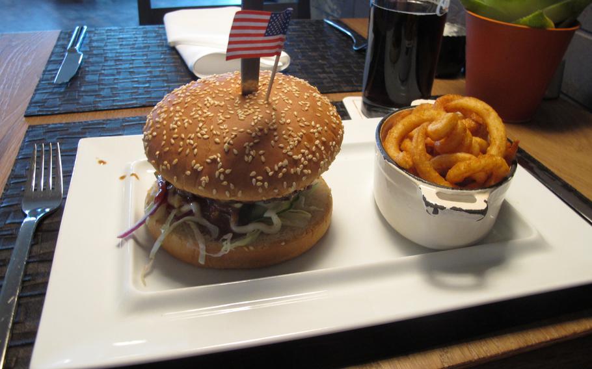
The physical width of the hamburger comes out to 13.8 centimetres.
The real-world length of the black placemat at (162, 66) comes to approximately 36.6 centimetres.
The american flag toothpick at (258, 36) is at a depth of 33.8 centimetres.
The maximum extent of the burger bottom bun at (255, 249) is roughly 11.0 centimetres.
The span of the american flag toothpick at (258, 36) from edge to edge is 3.5 centimetres.
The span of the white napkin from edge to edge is 8.4 centimetres.
